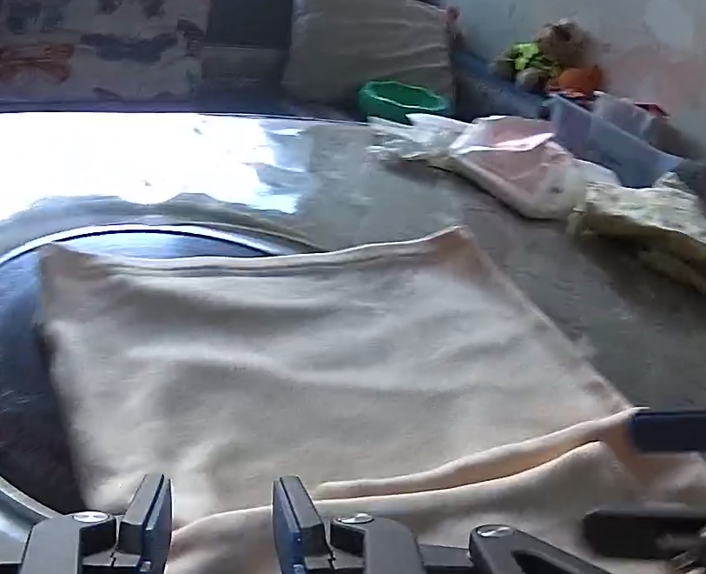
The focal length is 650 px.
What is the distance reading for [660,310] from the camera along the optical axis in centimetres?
49.8

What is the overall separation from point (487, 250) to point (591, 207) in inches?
6.72

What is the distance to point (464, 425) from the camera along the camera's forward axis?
0.297 m

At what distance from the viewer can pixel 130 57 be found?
163.2cm

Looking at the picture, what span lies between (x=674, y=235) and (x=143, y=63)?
151.2 centimetres

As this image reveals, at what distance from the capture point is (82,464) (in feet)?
0.708

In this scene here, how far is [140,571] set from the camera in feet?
0.316

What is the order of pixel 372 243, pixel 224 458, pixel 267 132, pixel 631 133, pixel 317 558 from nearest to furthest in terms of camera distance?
pixel 317 558, pixel 224 458, pixel 372 243, pixel 267 132, pixel 631 133

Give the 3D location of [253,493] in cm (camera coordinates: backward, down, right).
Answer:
(-22.9, 7.7, -3.6)

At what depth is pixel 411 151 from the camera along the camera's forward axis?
0.627 meters

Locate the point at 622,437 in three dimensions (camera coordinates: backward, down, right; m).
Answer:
(-0.286, 0.068, 0.132)

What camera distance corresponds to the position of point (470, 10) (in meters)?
2.389

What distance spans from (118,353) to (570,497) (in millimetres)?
207

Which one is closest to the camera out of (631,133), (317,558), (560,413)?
(317,558)

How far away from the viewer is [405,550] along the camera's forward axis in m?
0.094

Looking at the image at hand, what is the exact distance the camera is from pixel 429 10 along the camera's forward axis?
7.223 ft

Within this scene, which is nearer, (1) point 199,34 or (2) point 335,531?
(2) point 335,531

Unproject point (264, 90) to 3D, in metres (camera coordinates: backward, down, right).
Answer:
(-1.951, -0.619, -0.260)

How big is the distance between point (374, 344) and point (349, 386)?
0.042 metres

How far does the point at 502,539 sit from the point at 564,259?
1.500ft

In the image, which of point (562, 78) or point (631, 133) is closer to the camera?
point (631, 133)

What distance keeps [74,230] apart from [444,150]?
1.271 ft

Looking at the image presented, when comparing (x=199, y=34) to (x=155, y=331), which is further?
(x=199, y=34)
